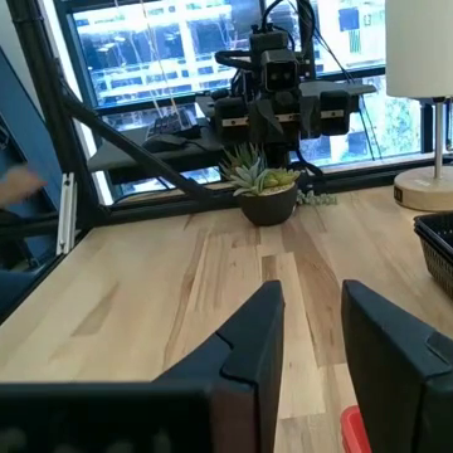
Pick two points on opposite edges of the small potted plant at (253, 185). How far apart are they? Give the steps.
True size: about 13.4 cm
Edges: (221, 168), (293, 207)
Apparent size = sqrt((293 - 221)^2 + (207 - 168)^2) = 82 px
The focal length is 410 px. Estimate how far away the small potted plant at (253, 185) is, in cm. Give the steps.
Depth = focal length * true size / apparent size = 410 * 13.4 / 82 = 67.0 cm
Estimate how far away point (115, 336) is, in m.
0.43
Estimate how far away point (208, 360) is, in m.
0.06
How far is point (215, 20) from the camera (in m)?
3.25
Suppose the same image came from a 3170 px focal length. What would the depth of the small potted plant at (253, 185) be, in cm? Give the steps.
Depth = focal length * true size / apparent size = 3170 * 13.4 / 82 = 518.0 cm
